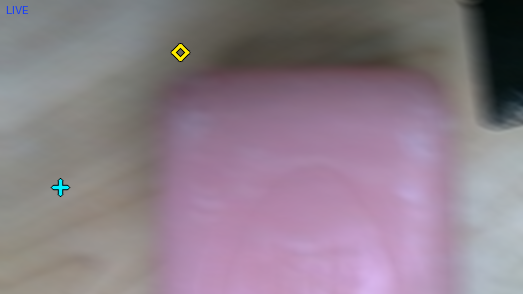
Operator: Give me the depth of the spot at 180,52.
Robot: 0.121 m
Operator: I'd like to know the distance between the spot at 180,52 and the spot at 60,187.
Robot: 0.040 m
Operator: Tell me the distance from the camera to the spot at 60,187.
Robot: 0.120 m
